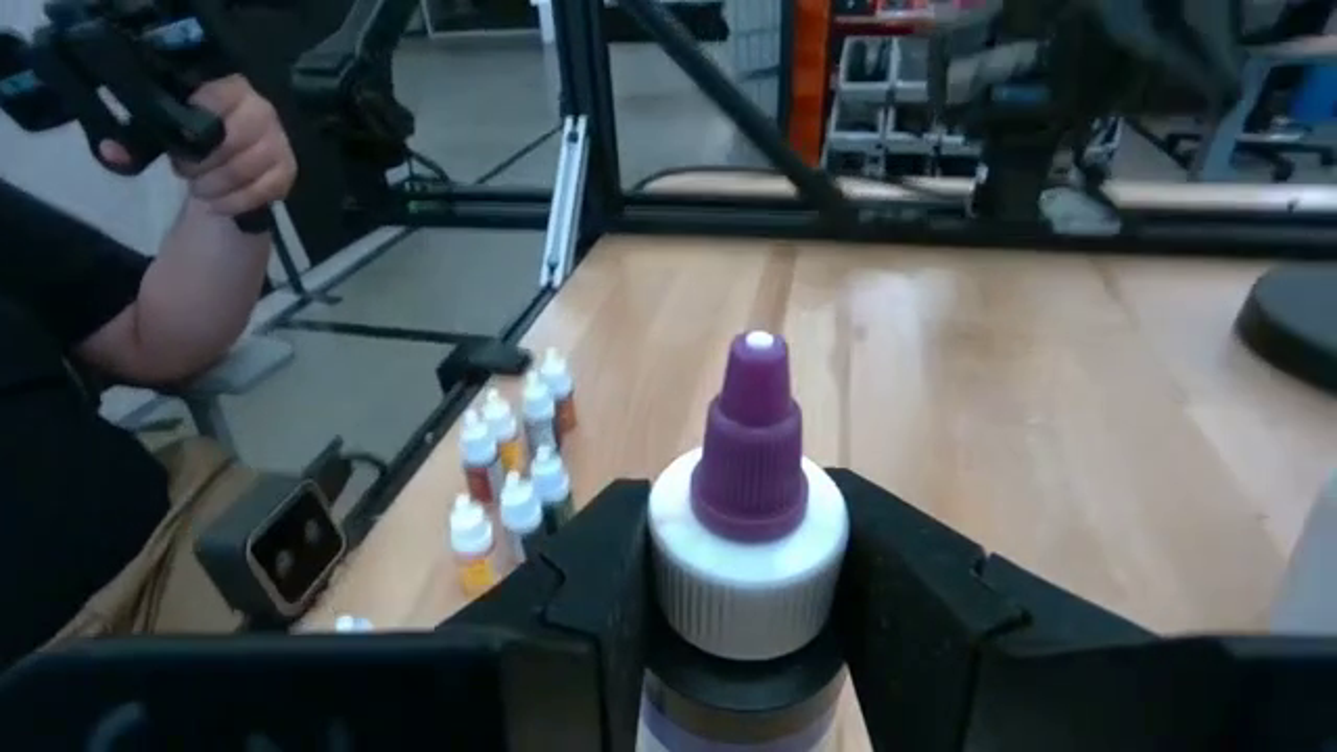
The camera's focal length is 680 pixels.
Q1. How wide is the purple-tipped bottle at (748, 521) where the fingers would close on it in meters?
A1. ~0.026 m.

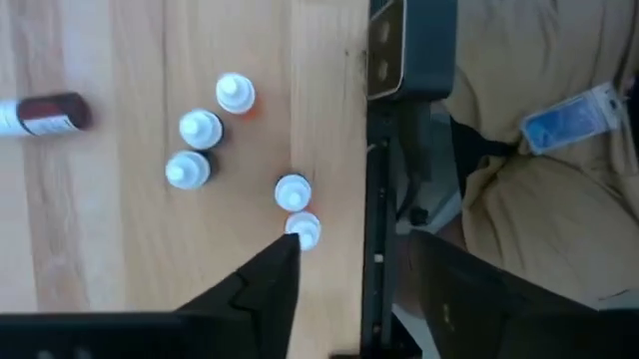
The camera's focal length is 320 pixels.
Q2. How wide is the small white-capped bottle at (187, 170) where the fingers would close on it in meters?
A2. ~0.020 m.

